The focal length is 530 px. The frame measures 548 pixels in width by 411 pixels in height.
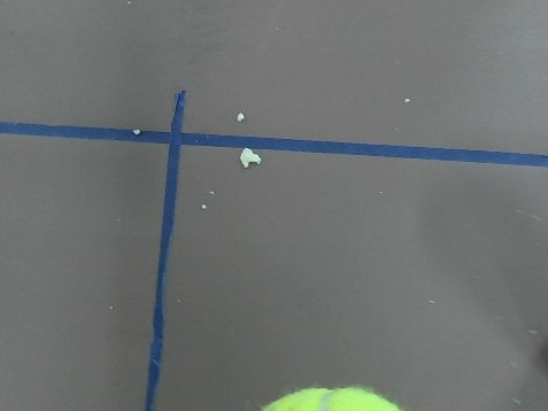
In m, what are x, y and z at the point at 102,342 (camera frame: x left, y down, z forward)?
(0.137, 0.110, 0.432)

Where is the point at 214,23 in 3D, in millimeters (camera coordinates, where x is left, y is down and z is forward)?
(49, -151, 446)

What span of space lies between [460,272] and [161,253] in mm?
240

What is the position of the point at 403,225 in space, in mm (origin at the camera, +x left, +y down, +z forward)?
(-105, 16, 425)

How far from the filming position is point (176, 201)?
0.438 meters

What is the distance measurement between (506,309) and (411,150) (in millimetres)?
147

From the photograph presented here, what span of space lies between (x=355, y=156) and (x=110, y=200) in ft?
0.664

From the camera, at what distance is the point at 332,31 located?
0.439 metres

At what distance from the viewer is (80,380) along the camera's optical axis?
431 millimetres

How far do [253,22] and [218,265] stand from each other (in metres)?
0.203

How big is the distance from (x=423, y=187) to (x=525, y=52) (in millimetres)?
140

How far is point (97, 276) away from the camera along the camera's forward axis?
1.432ft

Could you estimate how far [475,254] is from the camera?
0.420m

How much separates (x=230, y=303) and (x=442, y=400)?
0.604ft

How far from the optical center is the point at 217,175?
437mm

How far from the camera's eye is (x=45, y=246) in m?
0.440

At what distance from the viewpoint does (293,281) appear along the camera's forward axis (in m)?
0.427

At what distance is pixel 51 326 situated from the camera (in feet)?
1.429
